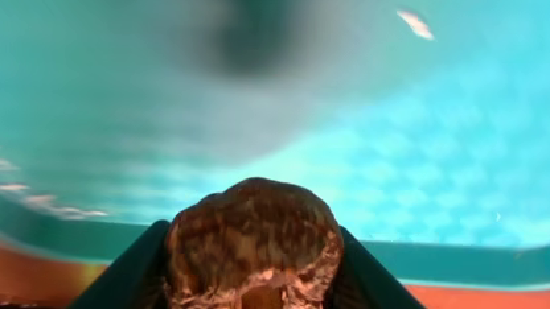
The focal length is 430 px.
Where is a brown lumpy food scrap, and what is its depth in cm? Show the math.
Position in the image: (255, 239)
Endpoints: (168, 252), (341, 252)
Size in the image = 341 − 168 = 173 px
Actual size ≈ 3.1 cm
Depth = focal length × actual size / size in the image = 430 × 3.1 / 173 = 7.7 cm
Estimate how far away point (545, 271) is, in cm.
19.8
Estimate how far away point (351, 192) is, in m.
0.18
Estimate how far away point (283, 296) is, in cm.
7.5
